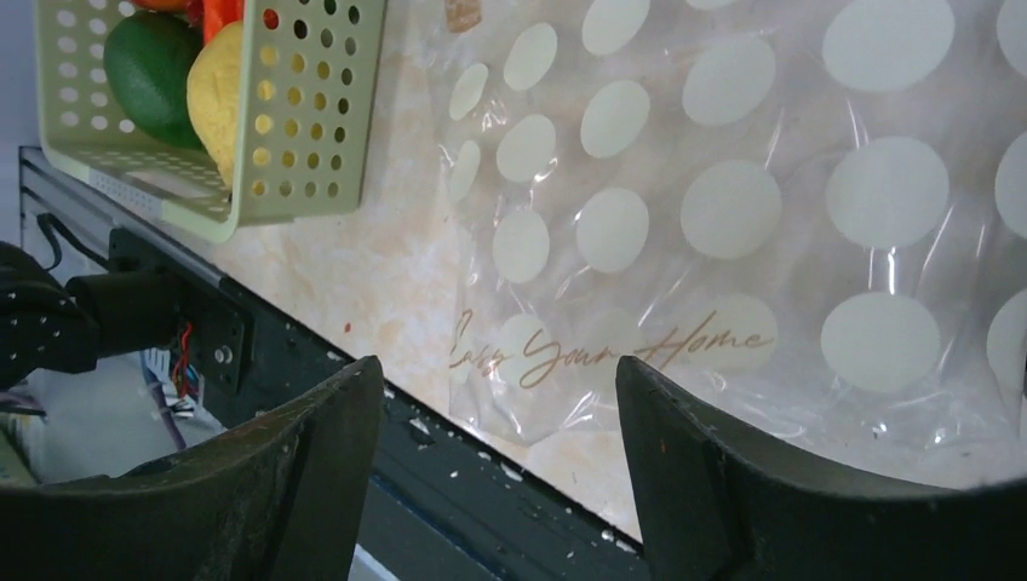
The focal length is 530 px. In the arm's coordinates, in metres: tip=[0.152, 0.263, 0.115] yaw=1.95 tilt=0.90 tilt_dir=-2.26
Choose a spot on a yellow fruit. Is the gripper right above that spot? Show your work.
Yellow fruit: pixel (212, 85)
Spot straight below the gripper: (579, 335)
Offset right in the picture: about -0.177 m
Offset up in the picture: about 0.107 m
Picture right, in the arm's axes = (cos(yaw), sin(yaw)) = (cos(1.95), sin(1.95)) = (-0.370, 0.929)
Picture up, in the arm's axes = (-sin(yaw), cos(yaw)) = (-0.929, -0.370)
Move = offset right * picture right + offset up * picture up = -0.177 * (-0.370, 0.929) + 0.107 * (-0.929, -0.370) = (-0.034, -0.204) m
Goal = tip + move = (0.152, 0.263) + (-0.034, -0.204) = (0.118, 0.059) m
Length of the move = sqrt((-0.034)^2 + (-0.204)^2) = 0.207 m
Lined up (within 0.02 m)? 0.207 >= 0.02, so no
